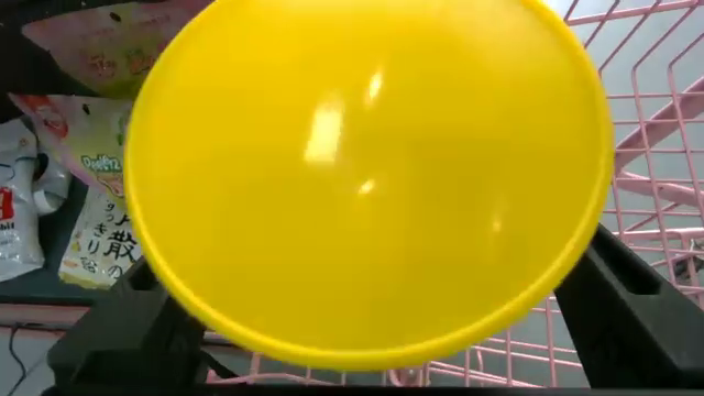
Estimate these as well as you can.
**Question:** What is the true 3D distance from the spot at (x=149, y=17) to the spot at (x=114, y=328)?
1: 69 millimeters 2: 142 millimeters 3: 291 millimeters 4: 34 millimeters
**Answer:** 3: 291 millimeters

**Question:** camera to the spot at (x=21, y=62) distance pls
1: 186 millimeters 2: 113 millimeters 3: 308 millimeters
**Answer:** 3: 308 millimeters

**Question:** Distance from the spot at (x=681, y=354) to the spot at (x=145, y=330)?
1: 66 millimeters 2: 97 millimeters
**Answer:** 2: 97 millimeters

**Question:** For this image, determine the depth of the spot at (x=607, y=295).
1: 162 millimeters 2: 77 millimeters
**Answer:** 2: 77 millimeters

